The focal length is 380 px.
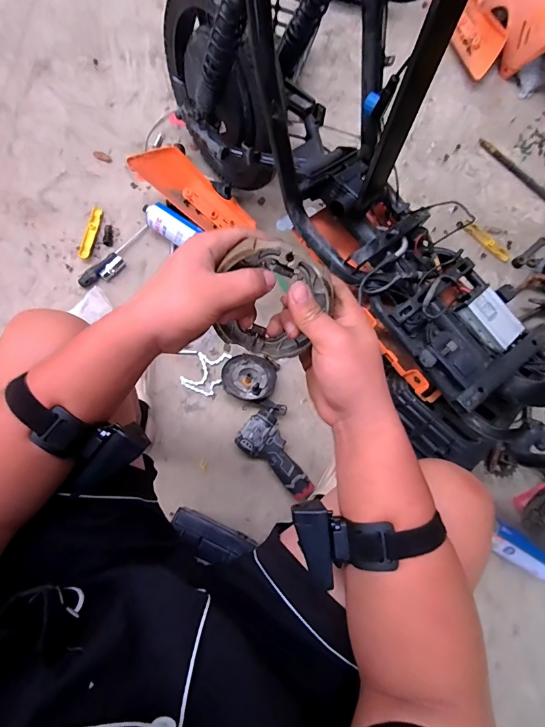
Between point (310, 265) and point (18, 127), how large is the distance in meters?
1.236

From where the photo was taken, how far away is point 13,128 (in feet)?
3.531

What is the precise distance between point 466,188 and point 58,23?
1.351 meters

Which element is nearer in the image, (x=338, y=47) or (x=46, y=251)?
(x=46, y=251)

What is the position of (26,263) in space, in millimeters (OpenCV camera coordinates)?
(-643, -259, 967)

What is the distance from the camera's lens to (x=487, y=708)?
27.7 centimetres

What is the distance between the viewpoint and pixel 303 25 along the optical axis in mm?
725

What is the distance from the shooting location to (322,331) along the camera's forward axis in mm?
304

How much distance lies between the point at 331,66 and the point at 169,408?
1169mm

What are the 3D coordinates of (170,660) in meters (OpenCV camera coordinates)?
(-0.079, 0.229, 0.280)

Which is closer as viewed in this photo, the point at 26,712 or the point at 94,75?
the point at 26,712

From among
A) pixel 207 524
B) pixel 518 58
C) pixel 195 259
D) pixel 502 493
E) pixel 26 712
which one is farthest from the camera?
pixel 518 58

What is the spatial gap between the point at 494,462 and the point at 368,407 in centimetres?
80.2

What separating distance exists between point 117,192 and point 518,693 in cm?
160.6

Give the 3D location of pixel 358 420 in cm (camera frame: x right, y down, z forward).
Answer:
(6.9, 4.7, 31.0)

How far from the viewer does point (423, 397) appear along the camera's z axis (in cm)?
71.5

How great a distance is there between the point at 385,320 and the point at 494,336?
19.4cm

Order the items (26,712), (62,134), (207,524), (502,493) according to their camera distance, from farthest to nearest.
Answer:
(62,134) > (502,493) > (207,524) > (26,712)

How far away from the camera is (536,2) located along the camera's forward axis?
1128 mm

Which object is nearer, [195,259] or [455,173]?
[195,259]

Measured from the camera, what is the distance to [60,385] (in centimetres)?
30.0

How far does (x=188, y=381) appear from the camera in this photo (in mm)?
922

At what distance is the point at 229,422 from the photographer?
907mm
